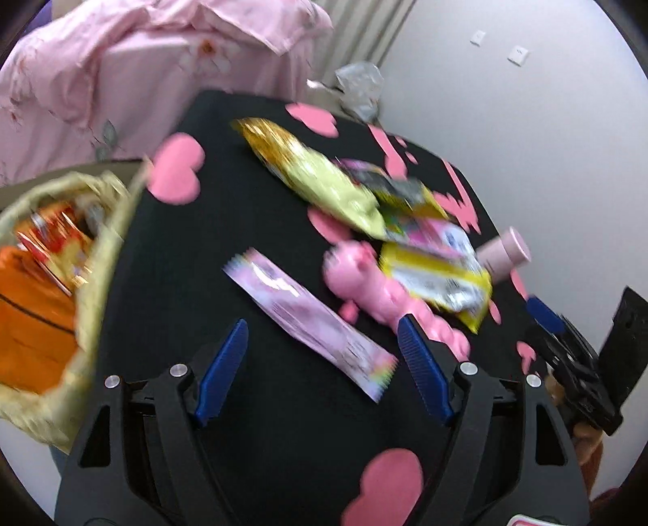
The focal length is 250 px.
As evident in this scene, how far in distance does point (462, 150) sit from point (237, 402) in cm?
113.3

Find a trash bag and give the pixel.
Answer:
(101, 258)

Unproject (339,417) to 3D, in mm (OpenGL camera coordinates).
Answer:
(11, -96, -127)

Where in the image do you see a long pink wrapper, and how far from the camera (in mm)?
[308, 316], 141 mm

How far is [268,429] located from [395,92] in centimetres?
185.8

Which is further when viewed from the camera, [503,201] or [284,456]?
[503,201]

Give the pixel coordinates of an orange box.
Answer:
[33,308]

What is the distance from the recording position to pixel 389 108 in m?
1.454

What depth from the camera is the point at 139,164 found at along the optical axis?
411 millimetres

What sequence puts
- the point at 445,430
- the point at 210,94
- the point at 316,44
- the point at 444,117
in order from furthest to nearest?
1. the point at 316,44
2. the point at 444,117
3. the point at 210,94
4. the point at 445,430

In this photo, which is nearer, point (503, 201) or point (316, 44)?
point (503, 201)

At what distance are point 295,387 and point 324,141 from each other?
265mm

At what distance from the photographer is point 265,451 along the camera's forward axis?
0.332 ft

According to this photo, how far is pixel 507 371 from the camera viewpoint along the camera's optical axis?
0.208m

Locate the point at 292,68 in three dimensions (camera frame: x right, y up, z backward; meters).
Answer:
(-0.048, 0.320, -0.328)

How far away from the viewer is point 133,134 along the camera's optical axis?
0.347 m

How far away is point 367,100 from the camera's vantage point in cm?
145.4

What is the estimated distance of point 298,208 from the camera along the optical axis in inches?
8.01

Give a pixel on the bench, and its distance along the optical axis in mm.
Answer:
(251, 226), 175 mm

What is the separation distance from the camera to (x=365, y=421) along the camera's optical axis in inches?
5.14

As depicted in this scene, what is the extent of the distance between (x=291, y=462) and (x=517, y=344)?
31.3 cm
